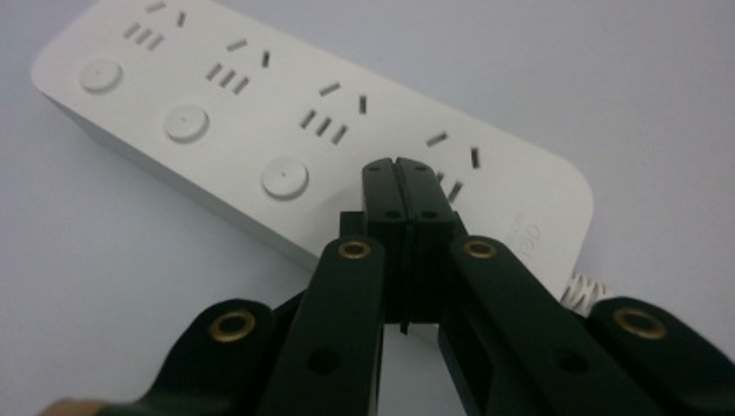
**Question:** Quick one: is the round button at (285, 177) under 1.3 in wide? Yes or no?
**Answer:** yes

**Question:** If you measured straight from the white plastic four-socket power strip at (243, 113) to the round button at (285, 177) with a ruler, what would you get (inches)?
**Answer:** 1.2

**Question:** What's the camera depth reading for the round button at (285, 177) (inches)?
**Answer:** 4.6

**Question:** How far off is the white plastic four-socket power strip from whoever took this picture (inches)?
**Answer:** 5.1

